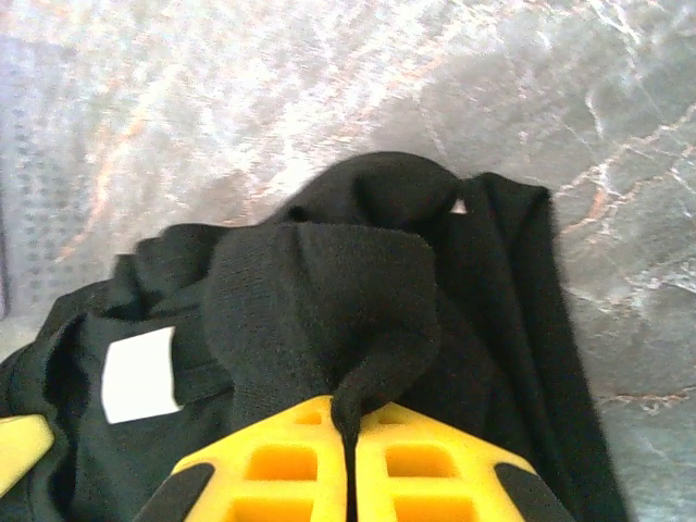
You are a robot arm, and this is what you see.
### If you measured from the camera, would point column 348, row 274 or point column 378, row 464 be closer?
Point column 378, row 464.

### Point column 323, row 294 vs point column 70, row 139: is the first one farther from the camera? Answer yes or no.
No.

### How much more distant than point column 389, row 294 is point column 487, row 241?
Around 28 millimetres.

### From the camera, how far is point column 81, row 322?
Around 179 millimetres.

### How distant is point column 323, row 294 from point column 389, row 294?
Around 14 millimetres.

### Taking depth into account, what's the distance between point column 348, row 274 and point column 70, row 139?
Around 325 millimetres.

